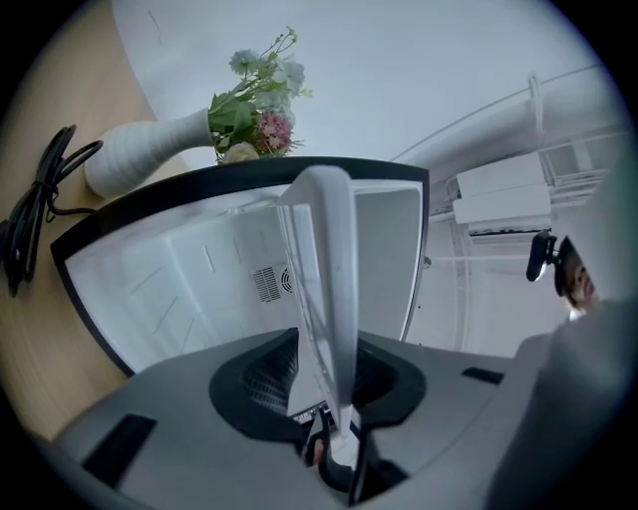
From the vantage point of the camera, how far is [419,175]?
178mm

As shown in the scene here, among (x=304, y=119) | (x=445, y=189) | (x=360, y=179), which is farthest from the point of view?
(x=445, y=189)

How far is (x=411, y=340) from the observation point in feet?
10.246

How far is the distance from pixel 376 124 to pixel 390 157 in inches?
21.40

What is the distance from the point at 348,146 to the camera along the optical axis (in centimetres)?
82.4

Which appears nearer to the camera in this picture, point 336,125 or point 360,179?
point 360,179

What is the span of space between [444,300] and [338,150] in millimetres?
2973

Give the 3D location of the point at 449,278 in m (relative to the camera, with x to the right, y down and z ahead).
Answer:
(2.224, 0.400, 2.074)

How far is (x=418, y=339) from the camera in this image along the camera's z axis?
2.915 m

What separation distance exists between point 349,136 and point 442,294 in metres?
2.939

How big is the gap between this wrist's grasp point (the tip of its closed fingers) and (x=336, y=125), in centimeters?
84.8

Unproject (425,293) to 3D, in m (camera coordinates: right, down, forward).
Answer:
(2.125, 0.769, 2.587)

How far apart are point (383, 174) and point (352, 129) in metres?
0.770

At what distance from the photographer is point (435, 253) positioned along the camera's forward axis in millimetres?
2206

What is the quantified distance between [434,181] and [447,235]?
86.5 cm

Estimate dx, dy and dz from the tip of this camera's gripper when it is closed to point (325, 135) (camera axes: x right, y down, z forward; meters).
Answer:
(0.026, -0.688, 0.560)

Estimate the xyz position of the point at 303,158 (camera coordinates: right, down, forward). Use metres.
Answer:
(-0.013, -0.083, 0.115)

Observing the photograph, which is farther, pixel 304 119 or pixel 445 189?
pixel 445 189

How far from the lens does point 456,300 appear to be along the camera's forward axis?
1.954 meters

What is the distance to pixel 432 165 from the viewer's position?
4.305 ft

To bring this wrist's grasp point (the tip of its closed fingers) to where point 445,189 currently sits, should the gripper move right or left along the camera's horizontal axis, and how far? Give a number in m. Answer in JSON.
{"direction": "right", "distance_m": 1.739}

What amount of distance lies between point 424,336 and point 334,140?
12.932 ft

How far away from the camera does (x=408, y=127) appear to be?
2.141ft

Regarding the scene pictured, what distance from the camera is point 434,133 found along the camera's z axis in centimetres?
69.8

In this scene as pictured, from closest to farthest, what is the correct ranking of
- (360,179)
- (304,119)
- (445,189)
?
(360,179)
(304,119)
(445,189)

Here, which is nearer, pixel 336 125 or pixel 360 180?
pixel 360 180
